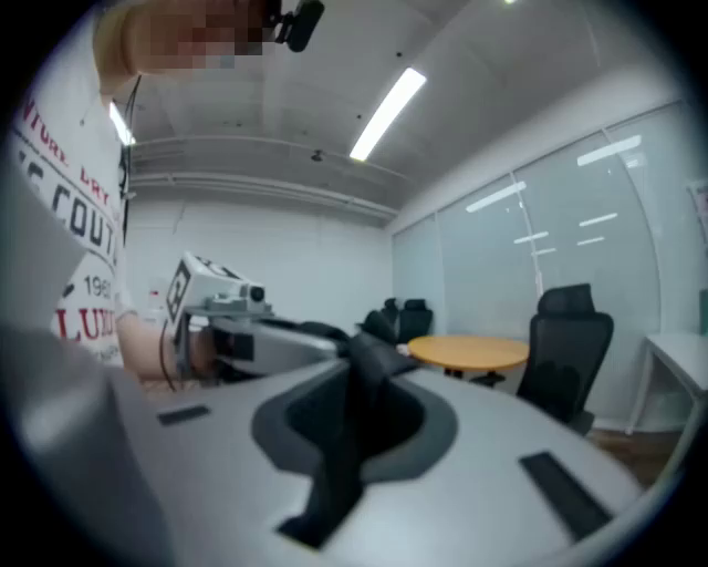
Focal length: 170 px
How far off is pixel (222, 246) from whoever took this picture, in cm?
That's 213.5 cm.
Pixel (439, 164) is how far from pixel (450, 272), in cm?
162.4 cm or so.
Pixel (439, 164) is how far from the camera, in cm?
I'd estimate 203.4 cm.
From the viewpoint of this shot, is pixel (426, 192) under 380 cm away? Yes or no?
yes
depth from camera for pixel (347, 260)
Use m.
Roughly 2.839 m from the viewpoint.
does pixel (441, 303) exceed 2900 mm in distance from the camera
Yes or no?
no
